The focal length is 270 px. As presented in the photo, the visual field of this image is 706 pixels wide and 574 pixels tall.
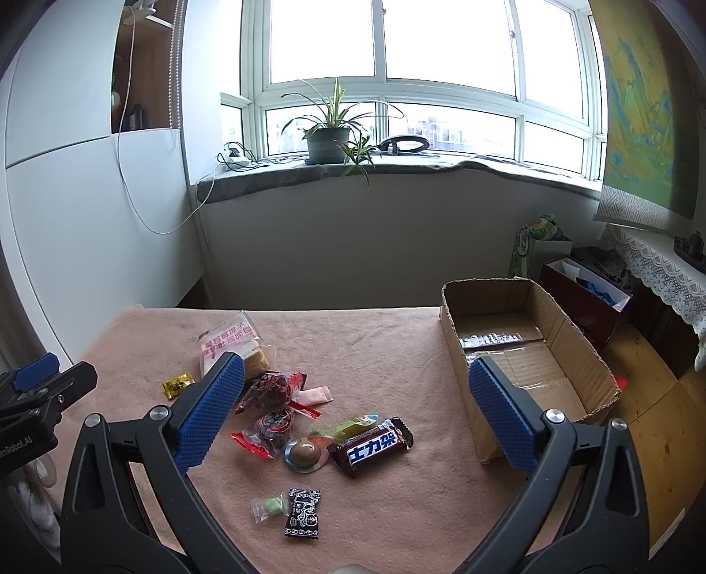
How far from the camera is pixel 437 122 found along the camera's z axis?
1.341 meters

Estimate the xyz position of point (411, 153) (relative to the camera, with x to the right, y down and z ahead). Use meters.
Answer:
(0.288, -0.630, 1.240)

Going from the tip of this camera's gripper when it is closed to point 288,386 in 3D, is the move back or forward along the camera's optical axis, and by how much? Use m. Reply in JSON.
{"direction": "forward", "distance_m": 0.131}

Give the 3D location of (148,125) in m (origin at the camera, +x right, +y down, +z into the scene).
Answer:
(-0.673, -0.502, 0.587)

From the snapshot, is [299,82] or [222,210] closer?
[222,210]

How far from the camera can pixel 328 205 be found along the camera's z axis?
784mm

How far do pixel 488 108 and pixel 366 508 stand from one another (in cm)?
179.6

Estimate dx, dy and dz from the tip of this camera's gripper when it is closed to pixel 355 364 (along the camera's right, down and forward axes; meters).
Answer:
(0.001, 0.073, 0.213)

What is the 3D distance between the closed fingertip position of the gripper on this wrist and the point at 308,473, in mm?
173

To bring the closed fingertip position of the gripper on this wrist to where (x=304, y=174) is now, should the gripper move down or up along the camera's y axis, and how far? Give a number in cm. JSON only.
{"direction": "up", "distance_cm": 34.0}

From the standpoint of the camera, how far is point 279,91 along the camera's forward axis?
3.975ft

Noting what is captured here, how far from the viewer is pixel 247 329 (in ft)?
1.070

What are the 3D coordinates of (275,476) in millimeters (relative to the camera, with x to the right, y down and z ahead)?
(-76, 188, 202)

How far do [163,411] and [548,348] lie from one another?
0.434 metres

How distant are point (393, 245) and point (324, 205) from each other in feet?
0.809

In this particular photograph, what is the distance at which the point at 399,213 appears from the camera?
0.800m

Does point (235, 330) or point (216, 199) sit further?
point (216, 199)

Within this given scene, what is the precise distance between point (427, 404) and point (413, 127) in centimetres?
150.5

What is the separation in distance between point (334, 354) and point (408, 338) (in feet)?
0.355

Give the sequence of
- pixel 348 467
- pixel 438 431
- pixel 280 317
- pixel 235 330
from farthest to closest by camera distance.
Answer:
pixel 280 317, pixel 235 330, pixel 438 431, pixel 348 467

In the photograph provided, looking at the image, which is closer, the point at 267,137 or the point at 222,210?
the point at 222,210

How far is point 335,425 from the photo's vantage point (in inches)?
10.28

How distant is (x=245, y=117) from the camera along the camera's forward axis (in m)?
1.231

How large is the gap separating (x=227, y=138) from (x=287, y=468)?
1.342 metres

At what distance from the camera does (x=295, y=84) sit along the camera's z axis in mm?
1199

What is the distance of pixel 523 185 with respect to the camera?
747 mm

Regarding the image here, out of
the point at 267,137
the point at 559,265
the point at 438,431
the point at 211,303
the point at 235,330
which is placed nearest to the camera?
the point at 438,431
